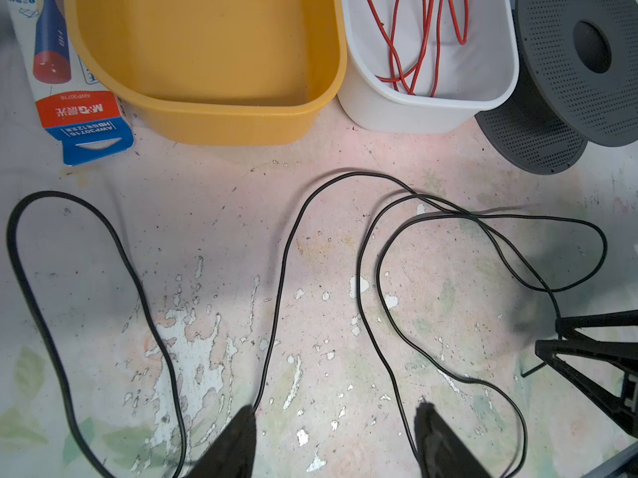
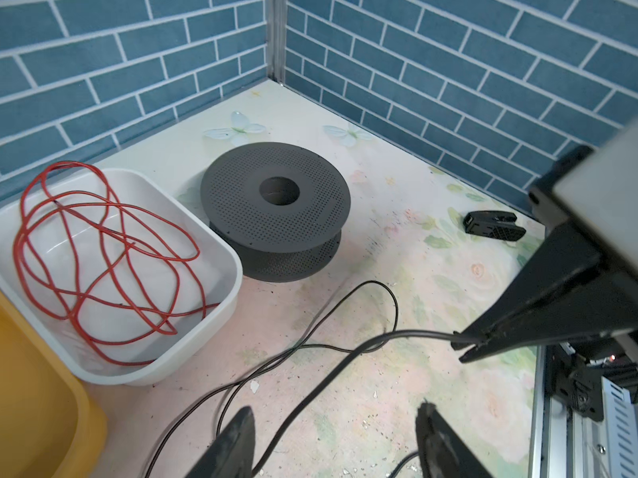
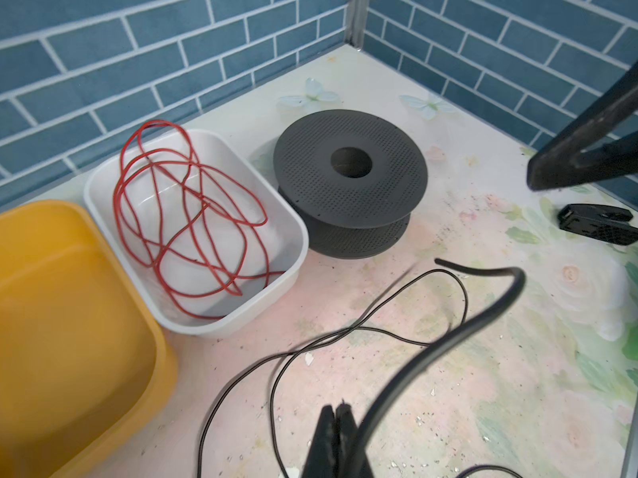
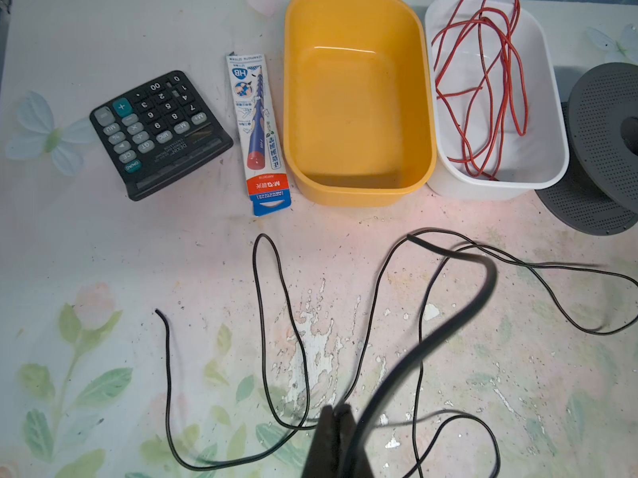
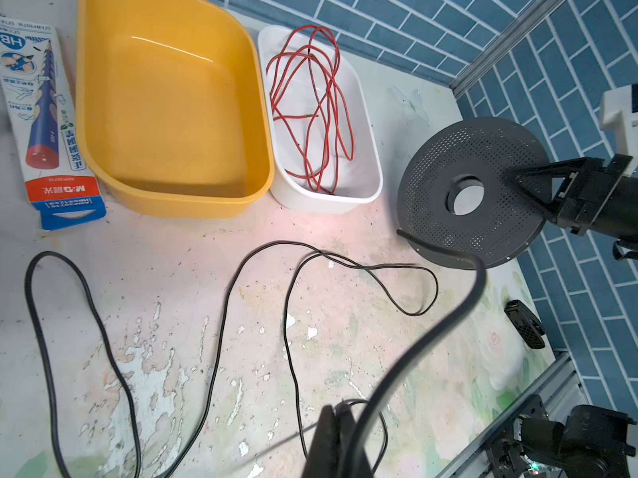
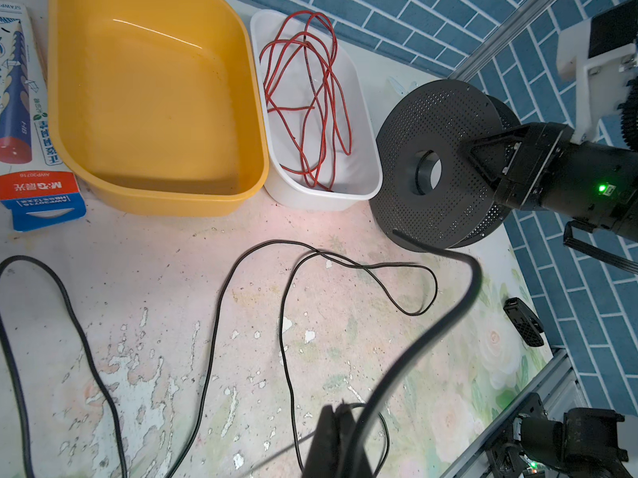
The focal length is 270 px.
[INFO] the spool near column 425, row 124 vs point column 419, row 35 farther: point column 419, row 35
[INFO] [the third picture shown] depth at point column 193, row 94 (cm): 50.6
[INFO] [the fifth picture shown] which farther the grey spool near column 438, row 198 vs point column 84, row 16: grey spool near column 438, row 198
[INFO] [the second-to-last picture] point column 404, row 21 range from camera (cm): 59.1
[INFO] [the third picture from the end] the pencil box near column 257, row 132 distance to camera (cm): 34.2
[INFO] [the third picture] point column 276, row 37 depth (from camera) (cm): 56.3
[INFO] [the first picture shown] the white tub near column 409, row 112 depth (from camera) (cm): 22.6
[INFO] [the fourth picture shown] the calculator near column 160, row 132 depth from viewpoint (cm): 32.5
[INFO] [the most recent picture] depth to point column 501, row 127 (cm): 28.0
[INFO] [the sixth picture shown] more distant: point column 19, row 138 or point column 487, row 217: point column 487, row 217
